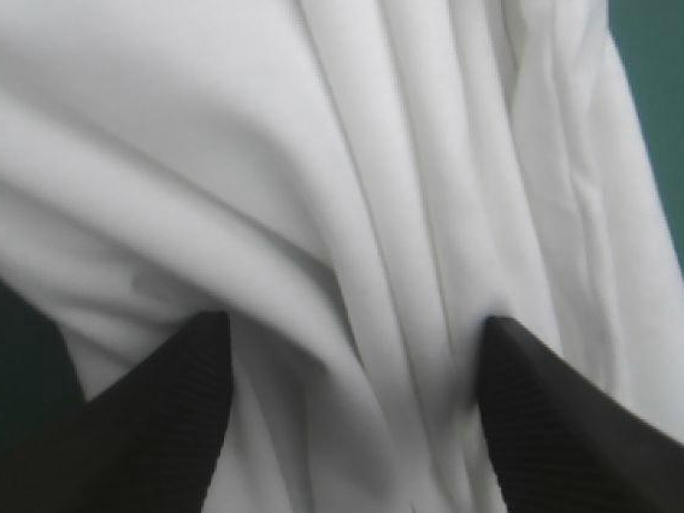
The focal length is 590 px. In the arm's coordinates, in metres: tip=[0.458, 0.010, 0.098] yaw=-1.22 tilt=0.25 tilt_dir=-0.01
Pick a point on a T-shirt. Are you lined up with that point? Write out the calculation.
T-shirt: pixel (328, 119)
Spot straight below the gripper: (356, 357)
Gap right in the image ≈ -0.006 m
Gap up in the image ≈ 0.048 m
Image right, in the arm's axes = (cos(yaw), sin(yaw)) = (cos(-1.22), sin(-1.22)) = (0.344, -0.939)
Image up, in the arm's axes = (-sin(yaw), cos(yaw)) = (0.939, 0.344)
Move = gap right × image right + gap up × image up = -0.006 × (0.344, -0.939) + 0.048 × (0.939, 0.344) = (0.043, 0.022) m
Goal = tip + move = (0.458, 0.010) + (0.043, 0.022) = (0.501, 0.032) m
Length of the move = √(0.043² + 0.022²) = 0.048 m
Lined up (within 0.02 m)? 0.048 ≥ 0.02, so no
